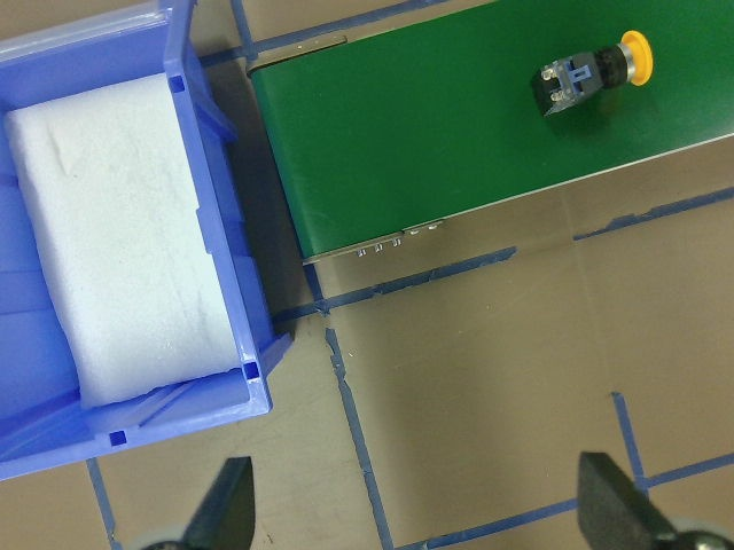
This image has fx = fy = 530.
range the surface at <661, 379> to the surface at <198, 277> = 42.7 centimetres
the surface at <287, 142>/the surface at <203, 47> closer to camera = the surface at <287, 142>
closer one (the surface at <201, 154>, the surface at <710, 524>) = the surface at <201, 154>
range to the surface at <661, 379> = 49.0 centimetres
spatial distance the surface at <201, 154> to the surface at <710, 524> = 55.2 centimetres
camera depth of the surface at <198, 277> = 45.3 centimetres
the surface at <205, 276> depth from viewpoint = 45.3 centimetres
